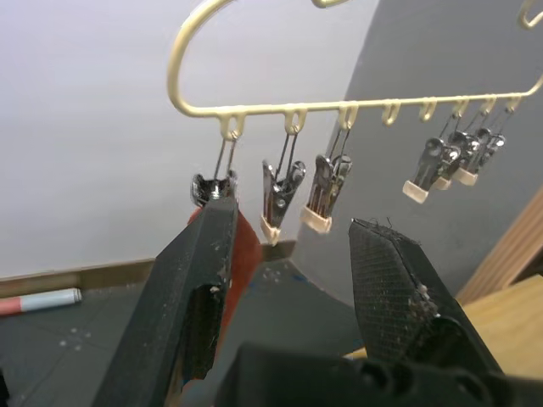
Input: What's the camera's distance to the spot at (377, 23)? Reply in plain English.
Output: The spot at (377, 23) has a depth from the camera of 0.788 metres.
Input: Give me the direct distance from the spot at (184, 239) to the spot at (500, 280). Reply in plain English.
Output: Measured in 3D, the distance from the spot at (184, 239) to the spot at (500, 280) is 0.552 metres.
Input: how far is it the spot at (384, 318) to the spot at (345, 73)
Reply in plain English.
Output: The spot at (384, 318) and the spot at (345, 73) sit about 0.861 metres from each other.
